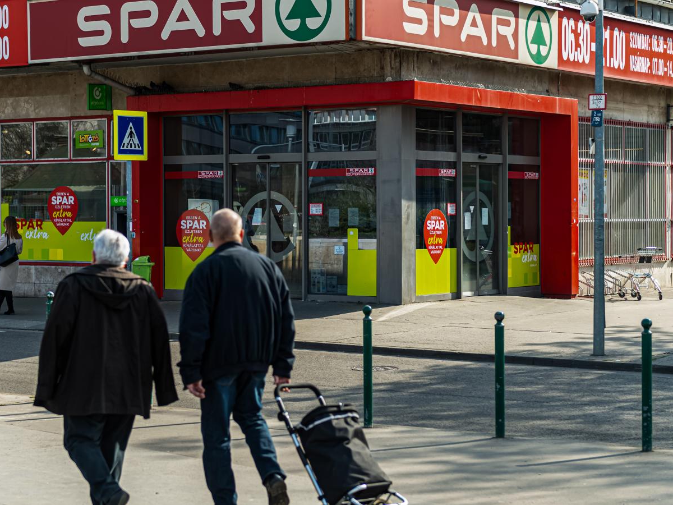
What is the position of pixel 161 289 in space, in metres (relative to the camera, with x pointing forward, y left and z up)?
(20.28, 3.29, -0.69)

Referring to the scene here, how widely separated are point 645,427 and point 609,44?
47.7 ft

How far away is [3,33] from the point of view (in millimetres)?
19612

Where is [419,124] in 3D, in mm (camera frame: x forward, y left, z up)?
(18429, -1400, 2161)

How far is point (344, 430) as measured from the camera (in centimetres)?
551

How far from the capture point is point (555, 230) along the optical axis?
20.8 m

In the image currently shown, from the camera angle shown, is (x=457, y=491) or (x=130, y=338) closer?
(x=130, y=338)

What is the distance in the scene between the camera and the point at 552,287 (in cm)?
2096

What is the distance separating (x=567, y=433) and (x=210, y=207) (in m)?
11.9

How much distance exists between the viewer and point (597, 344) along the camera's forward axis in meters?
13.1

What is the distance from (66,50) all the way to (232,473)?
1425 centimetres

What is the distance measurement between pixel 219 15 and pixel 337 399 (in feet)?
28.8

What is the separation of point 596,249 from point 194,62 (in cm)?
886

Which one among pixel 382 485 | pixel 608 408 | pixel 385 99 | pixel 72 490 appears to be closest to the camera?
pixel 382 485

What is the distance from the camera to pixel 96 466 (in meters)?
5.69

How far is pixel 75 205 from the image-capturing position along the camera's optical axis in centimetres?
2097

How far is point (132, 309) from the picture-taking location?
19.1 feet

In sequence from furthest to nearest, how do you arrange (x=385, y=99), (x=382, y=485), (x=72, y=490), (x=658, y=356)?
(x=385, y=99) > (x=658, y=356) > (x=72, y=490) > (x=382, y=485)

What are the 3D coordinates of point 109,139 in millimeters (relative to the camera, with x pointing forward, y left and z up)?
(20388, 4299, 2126)

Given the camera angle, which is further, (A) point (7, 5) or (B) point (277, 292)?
(A) point (7, 5)

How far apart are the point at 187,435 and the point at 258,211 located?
10822 mm

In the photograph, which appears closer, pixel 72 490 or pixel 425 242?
pixel 72 490

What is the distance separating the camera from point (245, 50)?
17.7 meters
